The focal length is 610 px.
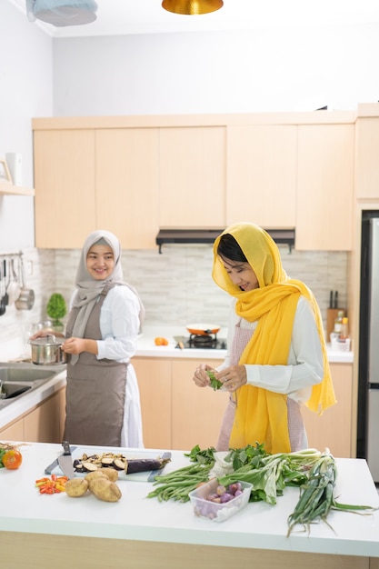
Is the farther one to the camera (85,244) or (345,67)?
(345,67)

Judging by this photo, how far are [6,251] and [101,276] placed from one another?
2.82ft

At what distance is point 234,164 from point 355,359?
144 cm

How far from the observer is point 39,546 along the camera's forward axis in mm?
1775

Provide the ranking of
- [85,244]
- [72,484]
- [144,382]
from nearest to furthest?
[72,484], [85,244], [144,382]

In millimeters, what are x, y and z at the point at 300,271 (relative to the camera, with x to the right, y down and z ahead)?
(777, -92, 4301)

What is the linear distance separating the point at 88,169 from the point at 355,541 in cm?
313

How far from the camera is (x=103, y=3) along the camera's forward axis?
12.5 ft

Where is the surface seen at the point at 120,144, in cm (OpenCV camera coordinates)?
(-45, -92, 404)

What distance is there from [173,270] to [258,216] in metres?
0.82

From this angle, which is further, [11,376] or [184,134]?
[184,134]

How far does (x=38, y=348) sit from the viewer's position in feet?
9.66

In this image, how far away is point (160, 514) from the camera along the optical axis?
1646 mm

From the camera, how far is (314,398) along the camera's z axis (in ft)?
7.52

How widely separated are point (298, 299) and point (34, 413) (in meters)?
1.52

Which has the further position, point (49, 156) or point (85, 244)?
point (49, 156)

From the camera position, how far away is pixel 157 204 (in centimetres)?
405

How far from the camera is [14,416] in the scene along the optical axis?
2.78 meters

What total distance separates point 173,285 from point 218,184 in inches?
33.8

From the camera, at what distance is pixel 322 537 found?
152cm

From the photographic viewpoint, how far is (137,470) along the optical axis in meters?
1.91

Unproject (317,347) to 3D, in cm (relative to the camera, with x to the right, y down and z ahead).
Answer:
(45, 22, 218)

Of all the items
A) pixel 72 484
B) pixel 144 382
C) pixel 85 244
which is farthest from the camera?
pixel 144 382
